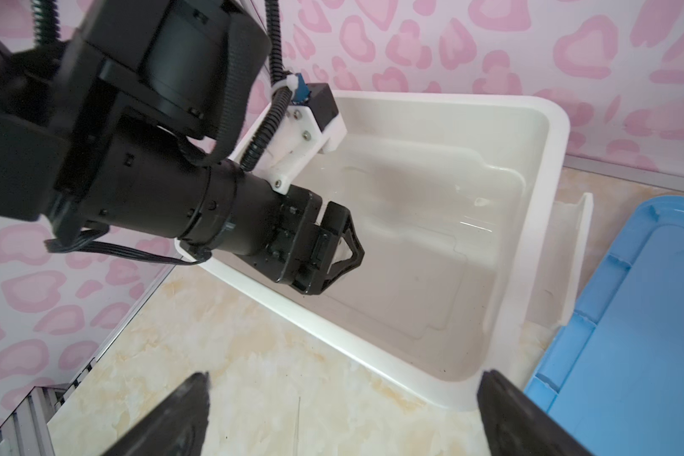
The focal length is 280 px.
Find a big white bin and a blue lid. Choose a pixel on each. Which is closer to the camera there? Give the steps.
Big white bin: at (442, 171), depth ≈ 33.1 cm
Blue lid: at (641, 378), depth ≈ 25.2 cm
Depths: 25.2 < 33.1
Answer: blue lid
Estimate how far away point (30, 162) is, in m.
0.102
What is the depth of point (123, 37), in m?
0.115
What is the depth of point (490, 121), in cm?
25.7
